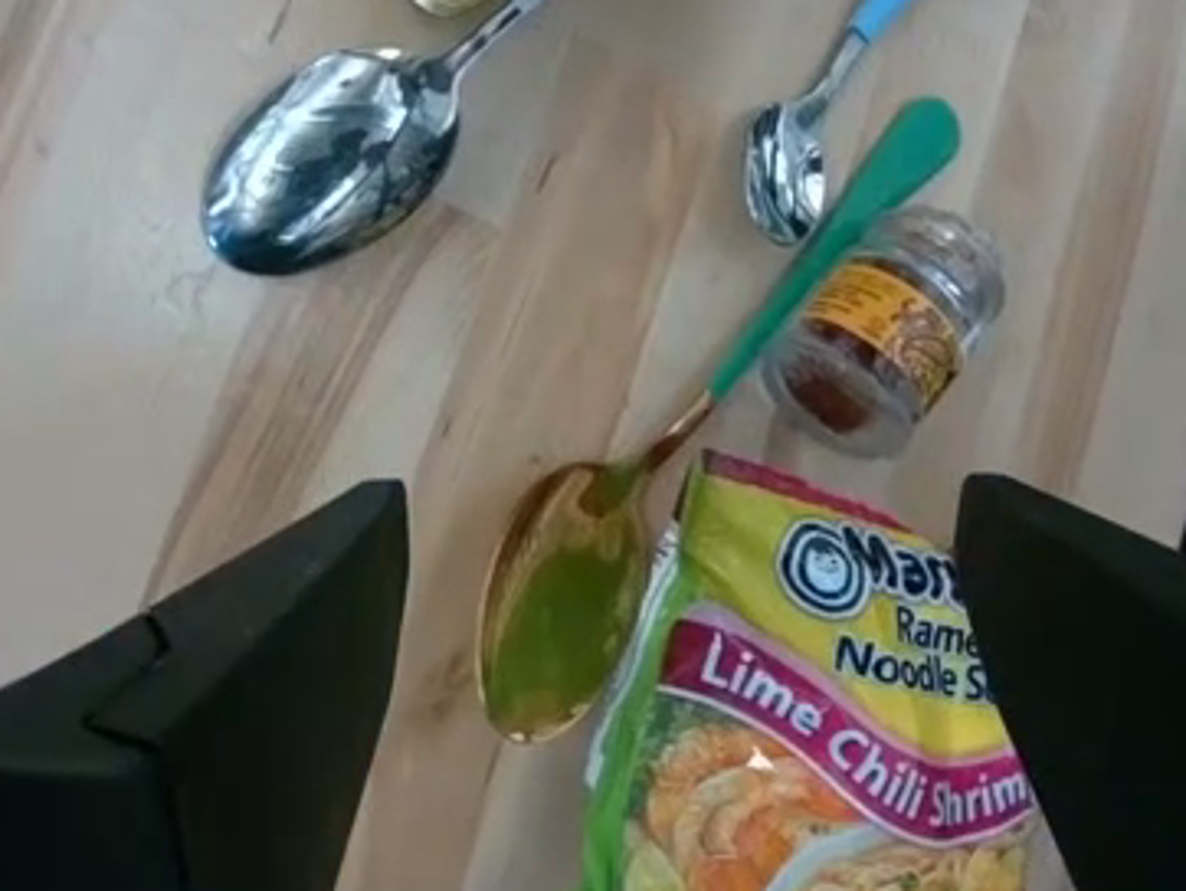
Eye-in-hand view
Question: Can I get the width of the small jar at x=863, y=361, in centimetres?
Answer: 3.6 cm

Question: How far does the small jar at x=863, y=361 extend at its longest, in centimetres?
Answer: 6.3 cm

Question: The green spoon at x=565, y=584 is how far from the lime chili noodle packet at x=804, y=768, in centimetres?
Answer: 6.5 cm

